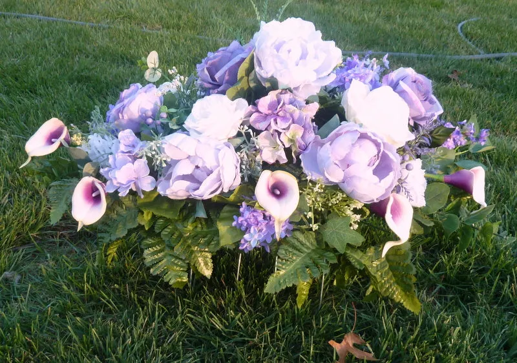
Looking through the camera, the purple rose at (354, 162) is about 96.0cm away.
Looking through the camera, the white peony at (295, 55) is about 100.4cm away.
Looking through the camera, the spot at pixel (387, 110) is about 99.1cm away.
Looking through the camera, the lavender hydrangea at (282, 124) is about 99.8cm away.
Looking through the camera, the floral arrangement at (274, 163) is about 106.2cm away.
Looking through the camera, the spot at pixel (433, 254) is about 141.4cm away.
